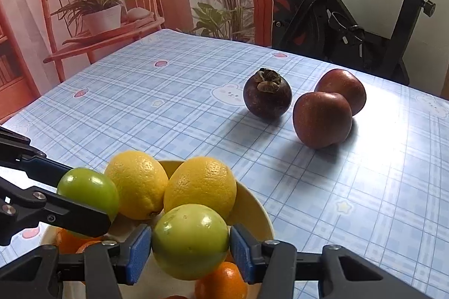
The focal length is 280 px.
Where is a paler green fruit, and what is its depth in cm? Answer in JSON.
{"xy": [190, 240], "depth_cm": 13.1}
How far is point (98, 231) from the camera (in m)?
0.16
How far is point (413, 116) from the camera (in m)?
0.30
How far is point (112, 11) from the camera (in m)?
0.87
